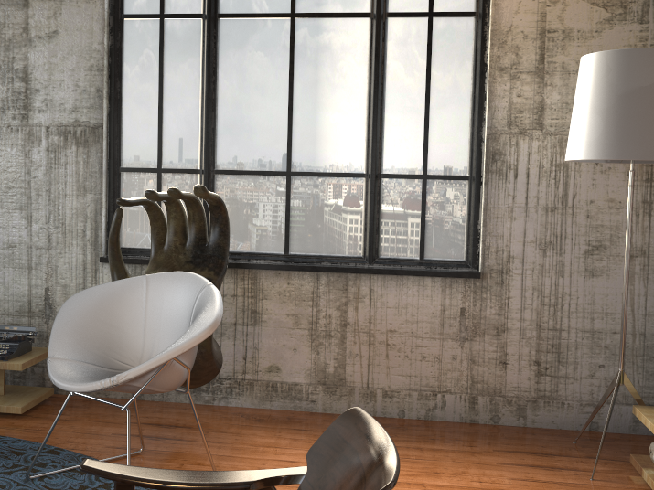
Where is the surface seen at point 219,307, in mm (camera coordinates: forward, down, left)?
(3783, 294, 502)

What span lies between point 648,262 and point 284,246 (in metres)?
2.28

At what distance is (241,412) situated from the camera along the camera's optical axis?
530 cm

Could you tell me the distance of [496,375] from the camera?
526 centimetres

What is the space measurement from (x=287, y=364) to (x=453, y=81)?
6.98ft

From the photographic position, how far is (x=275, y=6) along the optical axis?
530 centimetres

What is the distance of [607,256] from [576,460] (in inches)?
50.2

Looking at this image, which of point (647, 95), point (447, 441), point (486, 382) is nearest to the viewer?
point (647, 95)

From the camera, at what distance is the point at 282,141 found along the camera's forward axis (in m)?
5.37

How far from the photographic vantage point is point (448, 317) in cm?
526

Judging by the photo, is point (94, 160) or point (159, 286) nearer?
point (159, 286)

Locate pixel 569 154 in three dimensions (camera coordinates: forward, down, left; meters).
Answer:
(4.49, -0.49, -1.31)

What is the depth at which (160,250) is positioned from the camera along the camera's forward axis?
4.98 metres

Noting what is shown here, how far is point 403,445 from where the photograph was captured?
4.78m

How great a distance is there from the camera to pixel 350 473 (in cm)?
241

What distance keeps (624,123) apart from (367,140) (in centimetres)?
166

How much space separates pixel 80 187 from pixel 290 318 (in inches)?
66.0

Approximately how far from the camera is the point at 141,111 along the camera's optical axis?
5438 mm

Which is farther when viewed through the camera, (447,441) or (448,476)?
(447,441)

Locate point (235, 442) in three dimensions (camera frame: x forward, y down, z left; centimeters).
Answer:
(469, 115, 53)

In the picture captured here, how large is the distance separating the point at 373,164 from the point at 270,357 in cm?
145

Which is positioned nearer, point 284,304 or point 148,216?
point 148,216

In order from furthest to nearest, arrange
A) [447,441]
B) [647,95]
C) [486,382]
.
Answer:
1. [486,382]
2. [447,441]
3. [647,95]
